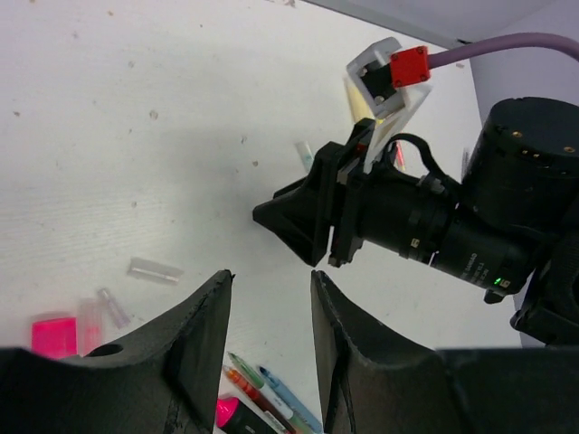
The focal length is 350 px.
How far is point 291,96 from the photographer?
408 millimetres

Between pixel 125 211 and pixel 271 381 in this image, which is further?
pixel 271 381

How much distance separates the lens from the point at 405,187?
0.772 ft

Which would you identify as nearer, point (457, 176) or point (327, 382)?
point (327, 382)

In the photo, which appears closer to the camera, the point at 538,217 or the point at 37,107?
the point at 538,217

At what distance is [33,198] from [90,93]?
0.312 feet

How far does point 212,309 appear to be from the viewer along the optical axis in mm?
103

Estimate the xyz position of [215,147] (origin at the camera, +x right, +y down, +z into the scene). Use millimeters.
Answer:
(-77, -70, 343)

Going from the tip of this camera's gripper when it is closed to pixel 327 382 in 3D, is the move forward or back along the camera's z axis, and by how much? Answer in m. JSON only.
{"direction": "back", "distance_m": 0.055}

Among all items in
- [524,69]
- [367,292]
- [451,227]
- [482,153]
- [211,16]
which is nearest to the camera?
[482,153]

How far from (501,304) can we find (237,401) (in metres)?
0.55

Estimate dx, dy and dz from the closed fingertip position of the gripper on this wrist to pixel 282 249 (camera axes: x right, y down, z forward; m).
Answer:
(-0.005, 0.007, 0.227)

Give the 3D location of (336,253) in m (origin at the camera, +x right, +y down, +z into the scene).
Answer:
(0.031, 0.025, 0.263)

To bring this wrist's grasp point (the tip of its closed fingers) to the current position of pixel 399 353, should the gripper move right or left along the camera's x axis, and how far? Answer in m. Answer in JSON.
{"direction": "right", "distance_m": 0.029}

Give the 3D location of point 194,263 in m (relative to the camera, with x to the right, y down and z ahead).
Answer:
(-0.091, 0.039, 0.317)

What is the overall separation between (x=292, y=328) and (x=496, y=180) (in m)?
0.25

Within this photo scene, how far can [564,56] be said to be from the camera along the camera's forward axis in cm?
61.9

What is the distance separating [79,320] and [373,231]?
0.23 metres

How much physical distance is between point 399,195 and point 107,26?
0.28 metres

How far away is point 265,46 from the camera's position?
394mm

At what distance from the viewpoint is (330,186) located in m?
0.23

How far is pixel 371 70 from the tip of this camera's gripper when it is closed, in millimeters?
130

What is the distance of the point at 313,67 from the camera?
434 millimetres

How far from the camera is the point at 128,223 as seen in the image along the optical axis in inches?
11.33

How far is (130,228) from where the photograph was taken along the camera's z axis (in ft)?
0.95

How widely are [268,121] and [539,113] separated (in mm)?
261

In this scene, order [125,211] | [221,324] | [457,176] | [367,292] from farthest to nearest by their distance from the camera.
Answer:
1. [457,176]
2. [367,292]
3. [125,211]
4. [221,324]
